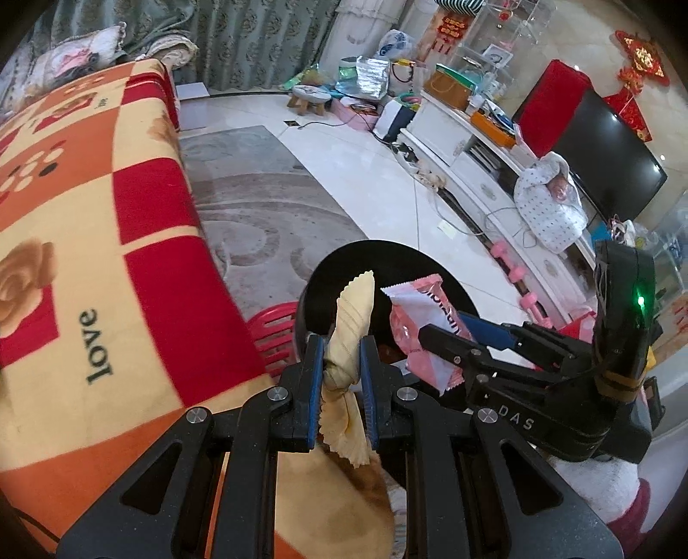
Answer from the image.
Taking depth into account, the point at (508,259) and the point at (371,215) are 67 cm apart.
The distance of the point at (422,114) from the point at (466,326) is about 125 cm.
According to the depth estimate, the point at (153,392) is 10 cm from the camera.
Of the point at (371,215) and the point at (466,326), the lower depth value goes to the point at (466,326).
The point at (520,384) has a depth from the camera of 12 cm.
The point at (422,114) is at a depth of 107 cm.
